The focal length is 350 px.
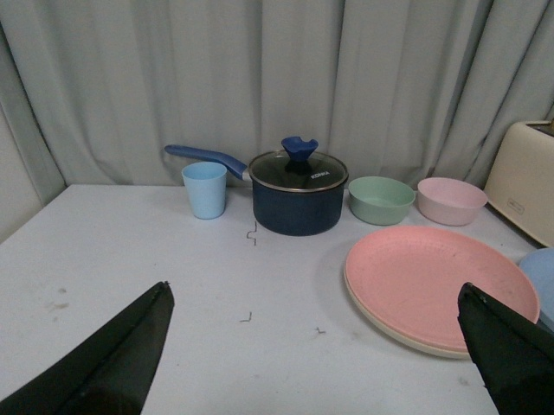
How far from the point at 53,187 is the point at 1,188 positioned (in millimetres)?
116

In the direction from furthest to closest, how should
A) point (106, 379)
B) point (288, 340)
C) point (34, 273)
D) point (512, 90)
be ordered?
point (512, 90)
point (34, 273)
point (288, 340)
point (106, 379)

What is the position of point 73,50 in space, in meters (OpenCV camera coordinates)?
(-0.331, -0.263, 0.555)

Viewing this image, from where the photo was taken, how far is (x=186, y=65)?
0.56 meters

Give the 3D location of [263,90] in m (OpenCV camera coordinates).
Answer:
(-0.023, -0.207, 0.583)

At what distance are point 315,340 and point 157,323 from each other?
0.34 metres

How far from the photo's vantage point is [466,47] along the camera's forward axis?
0.56m

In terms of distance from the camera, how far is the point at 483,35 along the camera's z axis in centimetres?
55.2

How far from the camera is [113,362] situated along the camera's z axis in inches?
2.79

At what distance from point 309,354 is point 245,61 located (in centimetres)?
45.1

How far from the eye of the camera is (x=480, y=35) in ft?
1.83

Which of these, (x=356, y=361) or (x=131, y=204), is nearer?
(x=356, y=361)

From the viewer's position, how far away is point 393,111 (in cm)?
61.7

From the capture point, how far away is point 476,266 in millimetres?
487

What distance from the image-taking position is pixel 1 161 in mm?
553

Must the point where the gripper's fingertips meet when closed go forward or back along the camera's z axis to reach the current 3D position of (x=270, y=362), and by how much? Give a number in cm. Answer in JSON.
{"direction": "forward", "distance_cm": 27.2}

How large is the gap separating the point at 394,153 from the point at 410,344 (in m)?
0.40

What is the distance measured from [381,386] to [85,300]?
1.231ft

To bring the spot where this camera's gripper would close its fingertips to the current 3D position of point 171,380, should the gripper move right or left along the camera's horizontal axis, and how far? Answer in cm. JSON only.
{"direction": "left", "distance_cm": 11.7}

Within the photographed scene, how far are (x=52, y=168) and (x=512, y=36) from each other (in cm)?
84.2

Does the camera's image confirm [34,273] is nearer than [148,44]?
Yes

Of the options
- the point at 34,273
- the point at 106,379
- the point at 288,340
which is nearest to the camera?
the point at 106,379

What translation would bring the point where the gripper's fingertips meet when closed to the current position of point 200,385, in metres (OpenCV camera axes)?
(-0.087, 0.155, 0.248)

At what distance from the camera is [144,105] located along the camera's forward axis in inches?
23.50

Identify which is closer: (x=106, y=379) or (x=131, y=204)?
(x=106, y=379)

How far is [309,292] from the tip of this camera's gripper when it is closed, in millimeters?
372

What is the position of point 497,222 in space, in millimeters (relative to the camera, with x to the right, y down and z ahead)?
(404, 18, 628)
